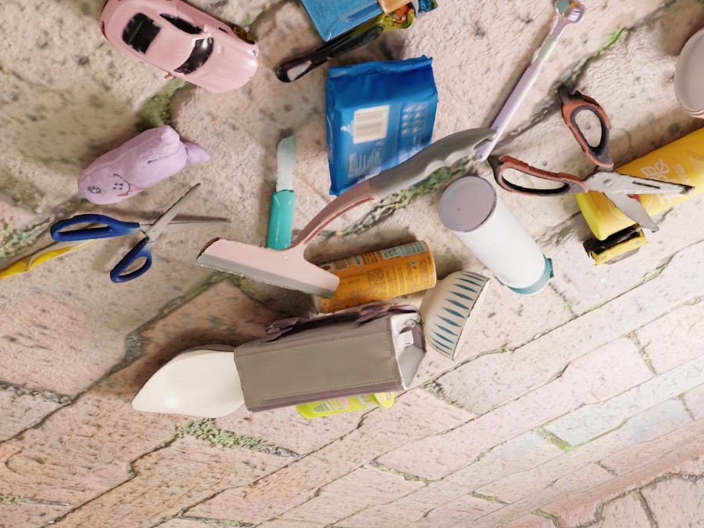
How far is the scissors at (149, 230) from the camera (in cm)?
68.6
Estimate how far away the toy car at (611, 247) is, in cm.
89.6
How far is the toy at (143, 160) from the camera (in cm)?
60.7
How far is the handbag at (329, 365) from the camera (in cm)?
85.1
